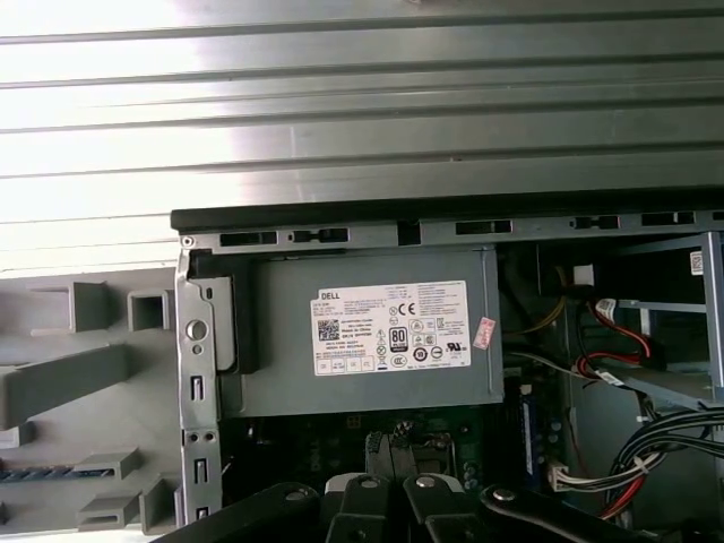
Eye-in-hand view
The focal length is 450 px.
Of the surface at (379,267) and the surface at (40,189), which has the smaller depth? the surface at (379,267)
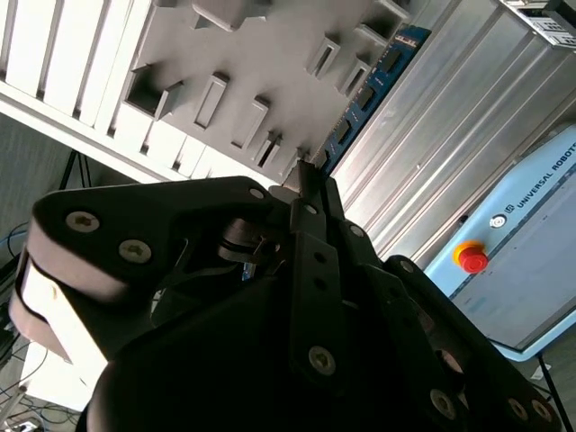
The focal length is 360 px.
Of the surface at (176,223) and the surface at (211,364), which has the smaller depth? the surface at (211,364)
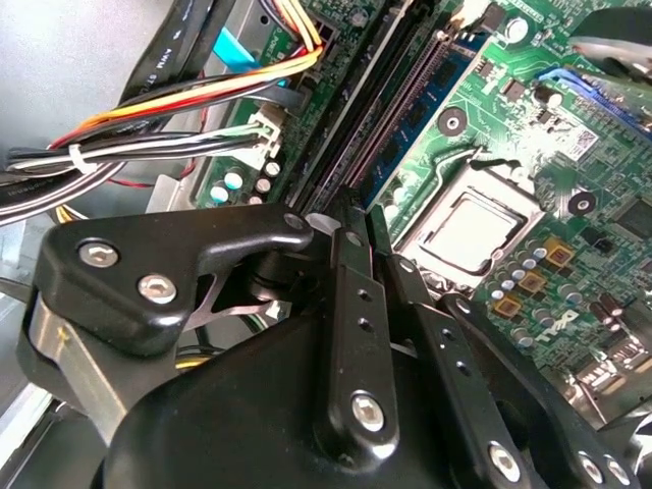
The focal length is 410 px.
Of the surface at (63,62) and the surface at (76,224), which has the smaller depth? the surface at (76,224)
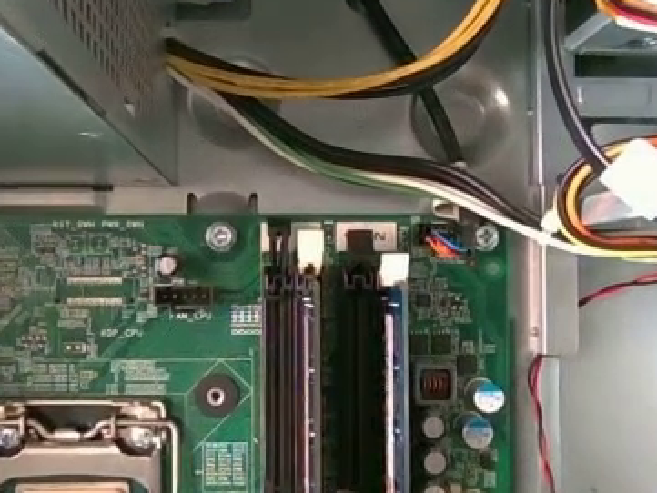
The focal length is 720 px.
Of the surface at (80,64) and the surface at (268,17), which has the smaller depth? the surface at (80,64)
